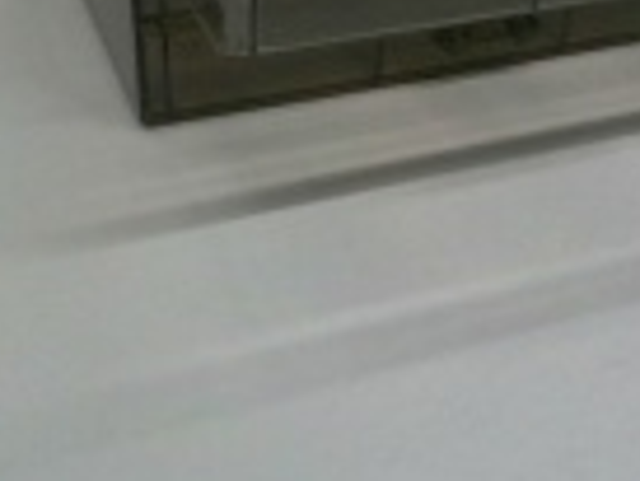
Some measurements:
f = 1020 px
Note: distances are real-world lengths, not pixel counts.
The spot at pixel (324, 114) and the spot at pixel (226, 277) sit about 8.5 centimetres from each other.
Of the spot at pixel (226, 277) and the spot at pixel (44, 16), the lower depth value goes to the spot at pixel (226, 277).
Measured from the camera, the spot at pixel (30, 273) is 26.8 centimetres away.
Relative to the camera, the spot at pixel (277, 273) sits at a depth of 27.3 centimetres.
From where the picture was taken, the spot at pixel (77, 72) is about 34.9 centimetres away.
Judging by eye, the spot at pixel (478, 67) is 35.6 centimetres from the camera.
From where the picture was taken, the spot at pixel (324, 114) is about 33.3 centimetres away.
